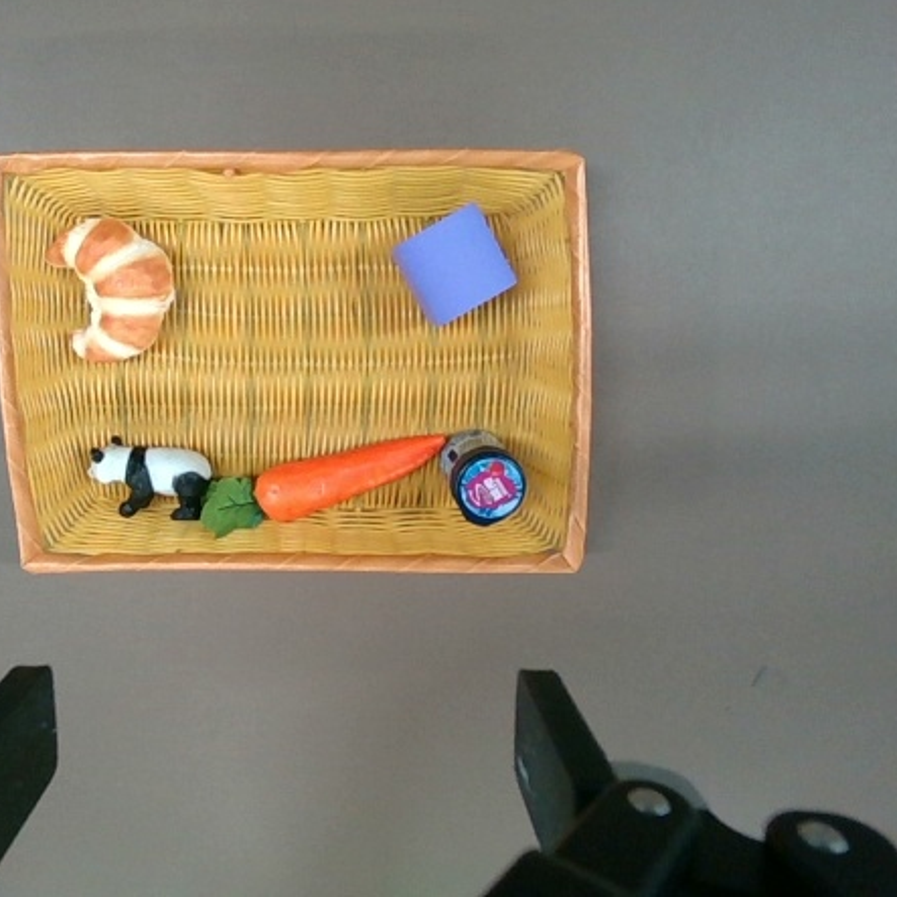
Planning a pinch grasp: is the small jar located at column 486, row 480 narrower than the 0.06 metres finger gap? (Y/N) Y.
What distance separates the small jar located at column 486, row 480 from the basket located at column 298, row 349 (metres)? 0.172 metres.
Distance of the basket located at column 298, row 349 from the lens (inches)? 22.9 inches.
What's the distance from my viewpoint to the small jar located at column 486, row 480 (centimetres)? 50.7 centimetres.
